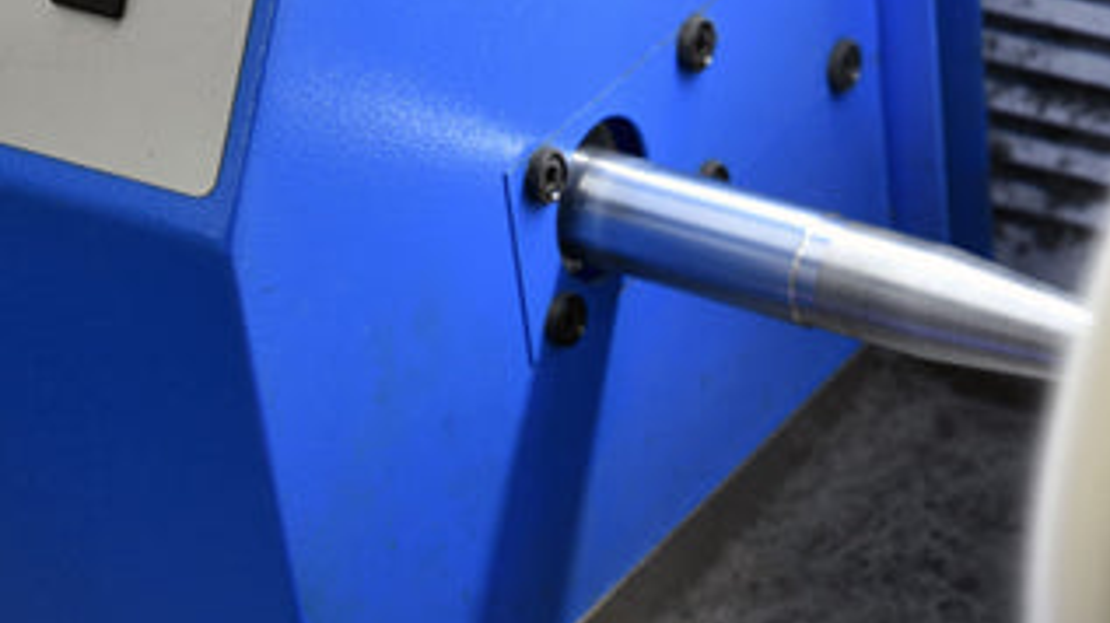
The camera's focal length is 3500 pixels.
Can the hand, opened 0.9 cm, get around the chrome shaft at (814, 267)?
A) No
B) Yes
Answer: A
